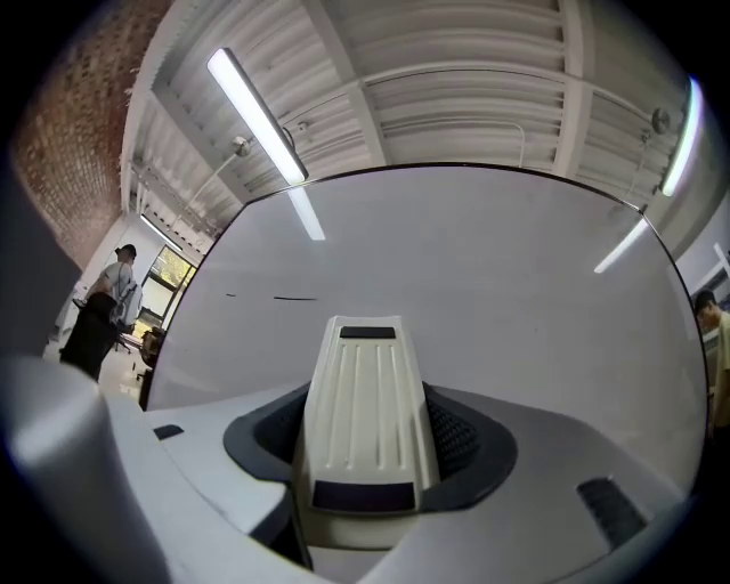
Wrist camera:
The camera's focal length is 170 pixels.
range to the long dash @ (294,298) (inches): 8.0
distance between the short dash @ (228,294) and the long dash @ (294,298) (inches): 6.1
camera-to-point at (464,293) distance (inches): 6.0
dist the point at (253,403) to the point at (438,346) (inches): 7.8
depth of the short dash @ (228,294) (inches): 9.9
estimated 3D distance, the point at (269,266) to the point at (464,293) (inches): 10.7
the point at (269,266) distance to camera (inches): 9.9
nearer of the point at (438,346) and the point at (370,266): point at (438,346)
